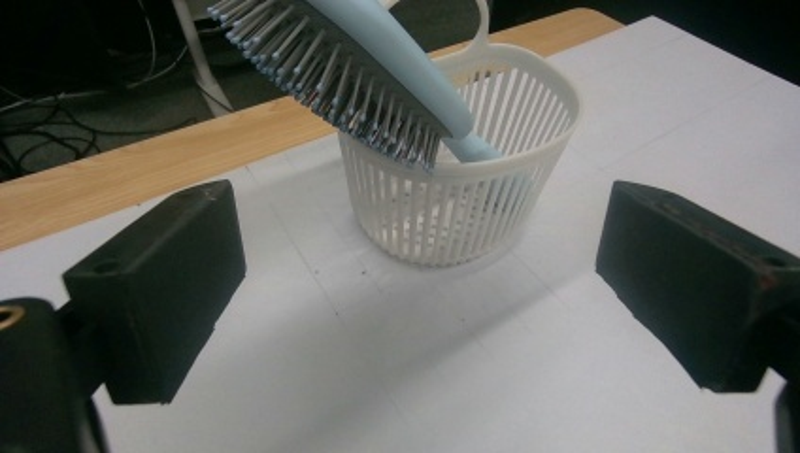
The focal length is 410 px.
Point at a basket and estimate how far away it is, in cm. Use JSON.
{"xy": [436, 216], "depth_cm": 22.9}
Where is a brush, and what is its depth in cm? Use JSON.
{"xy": [331, 48], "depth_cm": 13.2}
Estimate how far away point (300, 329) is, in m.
0.234
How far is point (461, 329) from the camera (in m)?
0.238
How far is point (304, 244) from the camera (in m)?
0.273
